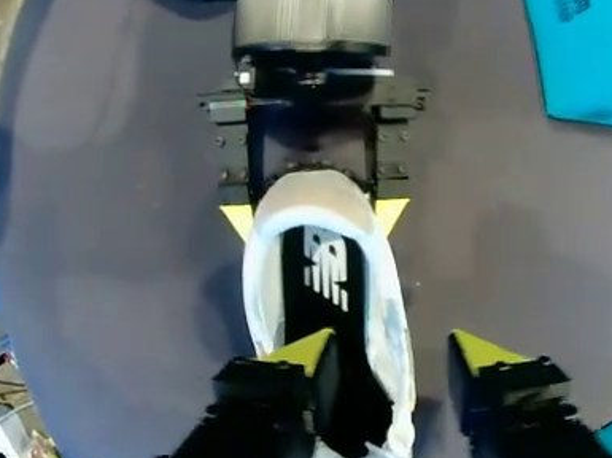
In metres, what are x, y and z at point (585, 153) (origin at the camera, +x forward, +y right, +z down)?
(0.237, 0.269, -0.074)

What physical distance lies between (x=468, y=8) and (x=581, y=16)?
0.354 feet

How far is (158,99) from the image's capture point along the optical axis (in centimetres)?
25.5

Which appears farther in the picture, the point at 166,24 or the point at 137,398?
the point at 137,398

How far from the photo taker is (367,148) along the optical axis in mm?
248

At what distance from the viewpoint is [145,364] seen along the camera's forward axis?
27.3cm

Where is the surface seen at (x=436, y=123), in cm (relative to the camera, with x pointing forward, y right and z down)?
(24.4, 10.2, -8.6)

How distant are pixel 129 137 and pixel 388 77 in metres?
0.22

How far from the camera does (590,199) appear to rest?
240 millimetres

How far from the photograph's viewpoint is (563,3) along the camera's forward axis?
0.17 m

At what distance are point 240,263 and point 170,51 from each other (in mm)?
193

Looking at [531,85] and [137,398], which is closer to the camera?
[531,85]

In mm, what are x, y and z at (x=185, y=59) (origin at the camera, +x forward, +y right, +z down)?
(251, -113, -140)

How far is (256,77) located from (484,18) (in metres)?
0.22

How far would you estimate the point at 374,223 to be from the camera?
0.16 metres

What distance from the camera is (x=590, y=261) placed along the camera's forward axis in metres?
0.24

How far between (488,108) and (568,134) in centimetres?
9.4

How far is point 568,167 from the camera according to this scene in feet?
0.79

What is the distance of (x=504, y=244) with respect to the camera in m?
0.25

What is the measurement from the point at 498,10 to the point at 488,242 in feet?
0.75

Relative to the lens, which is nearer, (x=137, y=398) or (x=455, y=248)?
(x=455, y=248)
